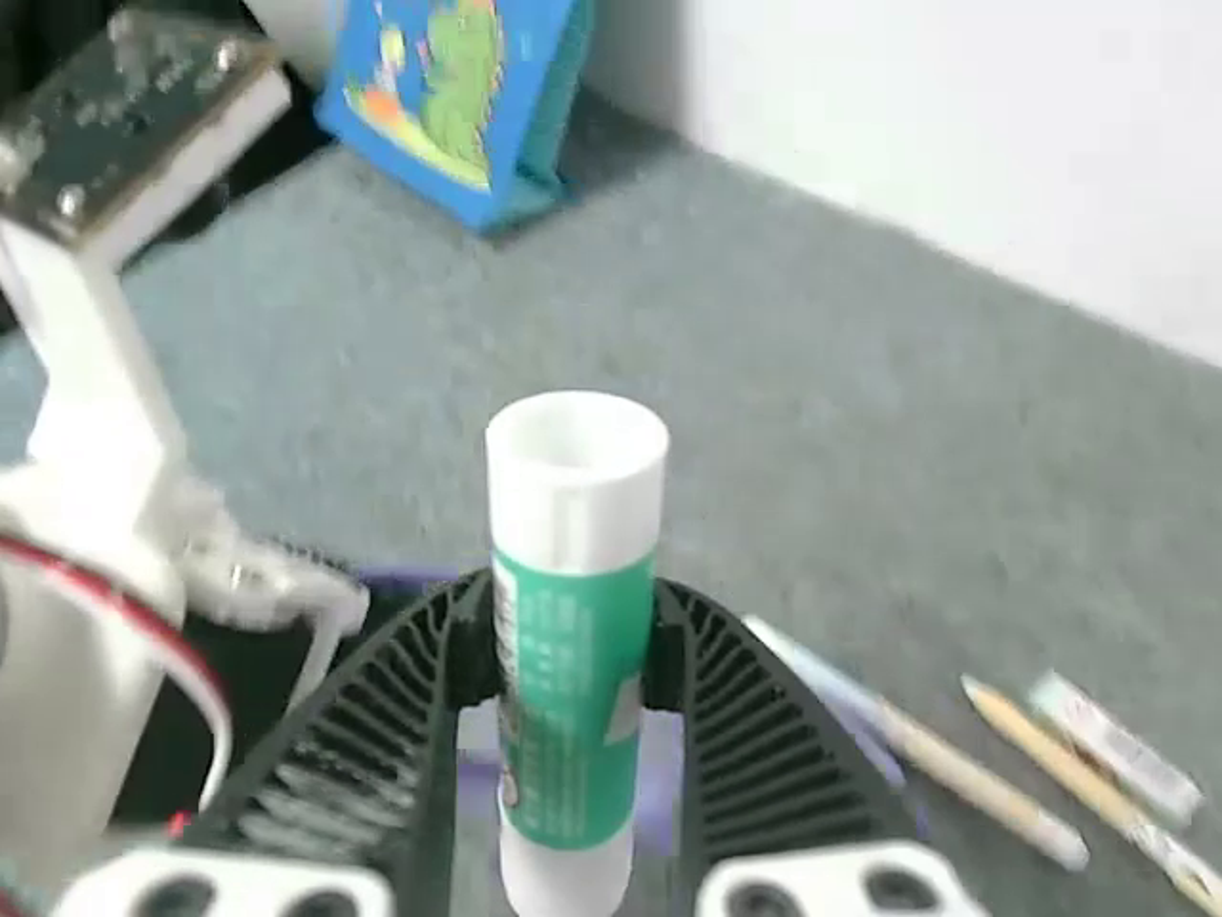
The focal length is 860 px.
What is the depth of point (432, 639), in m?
0.110
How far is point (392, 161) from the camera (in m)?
0.638
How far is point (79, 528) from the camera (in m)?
0.161
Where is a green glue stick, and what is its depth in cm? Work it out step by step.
Pixel: (568, 726)
Edge pixels: (497, 654), (646, 654)
Size in the image = 646 − 497 = 149 px
True size ≈ 2.1 cm
Depth = focal length × true size / size in the image = 860 × 2.1 / 149 = 12.1 cm
